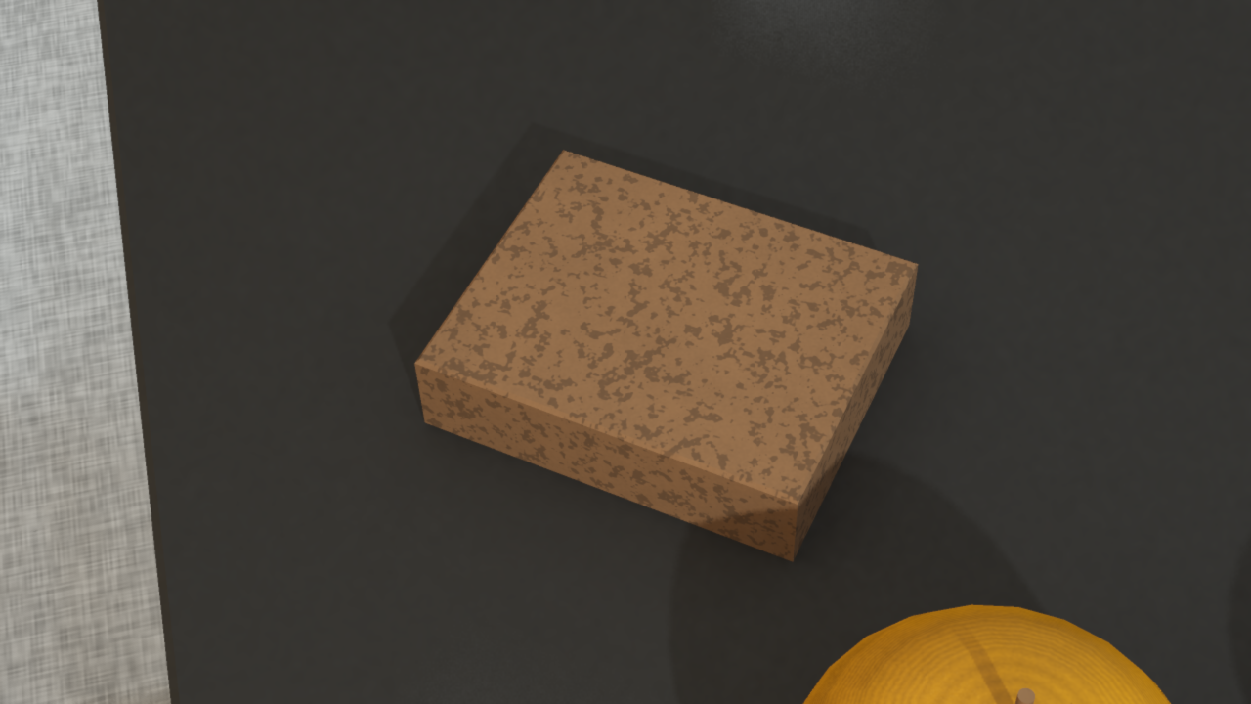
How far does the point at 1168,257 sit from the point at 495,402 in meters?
0.160

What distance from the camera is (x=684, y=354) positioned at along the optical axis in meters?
0.382

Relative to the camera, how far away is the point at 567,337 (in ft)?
1.264

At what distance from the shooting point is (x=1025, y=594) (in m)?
0.369

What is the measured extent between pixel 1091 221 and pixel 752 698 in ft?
0.490

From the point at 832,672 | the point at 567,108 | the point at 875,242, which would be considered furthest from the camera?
the point at 567,108

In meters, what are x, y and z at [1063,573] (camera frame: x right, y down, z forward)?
(0.088, 0.044, 0.372)

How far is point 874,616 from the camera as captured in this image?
1.203 ft

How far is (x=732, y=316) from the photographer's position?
0.388m

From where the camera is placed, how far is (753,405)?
1.223 ft

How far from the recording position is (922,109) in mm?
458

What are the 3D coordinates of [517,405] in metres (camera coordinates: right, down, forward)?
(-0.022, 0.011, 0.377)

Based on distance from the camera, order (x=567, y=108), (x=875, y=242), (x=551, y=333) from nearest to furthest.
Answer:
1. (x=551, y=333)
2. (x=875, y=242)
3. (x=567, y=108)

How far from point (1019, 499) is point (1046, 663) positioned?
0.328 ft

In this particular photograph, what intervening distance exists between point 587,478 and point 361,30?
0.157m

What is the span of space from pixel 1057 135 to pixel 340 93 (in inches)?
6.98

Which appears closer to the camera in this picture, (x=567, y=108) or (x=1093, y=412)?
(x=1093, y=412)

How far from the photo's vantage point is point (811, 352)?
1.251 ft

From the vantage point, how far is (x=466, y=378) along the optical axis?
1.244 ft

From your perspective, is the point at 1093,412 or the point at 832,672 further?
the point at 1093,412

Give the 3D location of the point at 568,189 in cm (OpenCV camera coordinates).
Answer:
(-1.3, -3.6, 41.2)

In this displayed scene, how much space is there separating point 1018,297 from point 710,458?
0.313ft

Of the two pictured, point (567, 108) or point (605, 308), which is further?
point (567, 108)
